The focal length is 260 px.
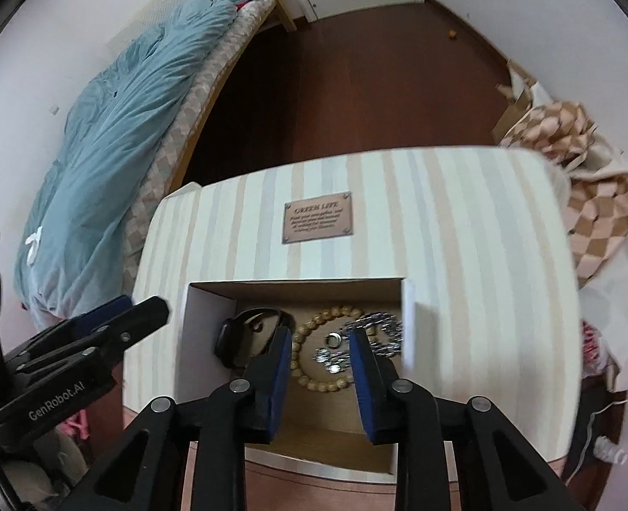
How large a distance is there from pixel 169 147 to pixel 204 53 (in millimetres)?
385

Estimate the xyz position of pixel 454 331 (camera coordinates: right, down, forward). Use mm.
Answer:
(112, 60, 184)

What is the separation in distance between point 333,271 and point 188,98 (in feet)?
2.076

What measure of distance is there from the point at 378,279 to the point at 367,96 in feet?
3.371

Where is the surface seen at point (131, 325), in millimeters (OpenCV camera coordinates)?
(-100, 37, 116)

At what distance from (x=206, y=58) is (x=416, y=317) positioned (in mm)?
906

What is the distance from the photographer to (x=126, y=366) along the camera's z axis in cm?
30.9

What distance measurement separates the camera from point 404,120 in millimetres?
820

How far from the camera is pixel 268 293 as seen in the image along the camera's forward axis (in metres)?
0.208

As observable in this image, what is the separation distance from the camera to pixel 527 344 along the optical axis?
6.09 inches

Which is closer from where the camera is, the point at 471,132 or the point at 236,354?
the point at 236,354

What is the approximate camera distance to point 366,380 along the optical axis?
7.9cm

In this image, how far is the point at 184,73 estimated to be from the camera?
1.710 ft

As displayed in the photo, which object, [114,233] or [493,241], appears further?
[114,233]

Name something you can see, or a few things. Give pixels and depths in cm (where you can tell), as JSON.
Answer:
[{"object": "bead bracelet", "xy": [296, 347]}, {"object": "box", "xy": [202, 315], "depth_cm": 21.6}, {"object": "chain", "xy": [378, 333]}, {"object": "tabletop", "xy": [472, 234], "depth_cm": 20.3}]

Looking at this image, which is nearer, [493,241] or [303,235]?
[493,241]

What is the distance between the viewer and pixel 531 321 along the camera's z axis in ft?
0.522

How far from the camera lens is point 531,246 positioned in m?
0.178
